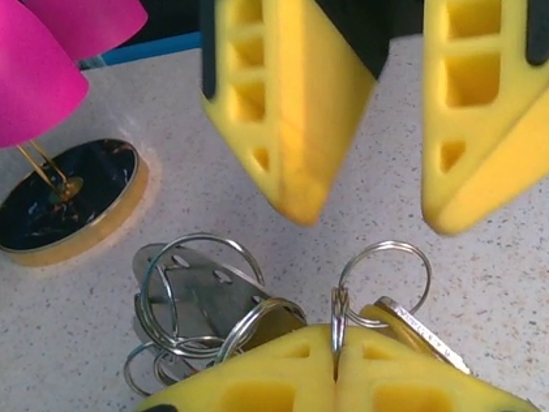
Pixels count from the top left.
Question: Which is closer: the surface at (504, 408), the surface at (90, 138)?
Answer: surface at (504, 408)

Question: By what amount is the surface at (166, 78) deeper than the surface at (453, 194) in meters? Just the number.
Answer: 0.578

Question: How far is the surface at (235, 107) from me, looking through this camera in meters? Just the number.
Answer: 0.125

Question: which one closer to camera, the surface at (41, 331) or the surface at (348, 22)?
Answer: surface at (348, 22)

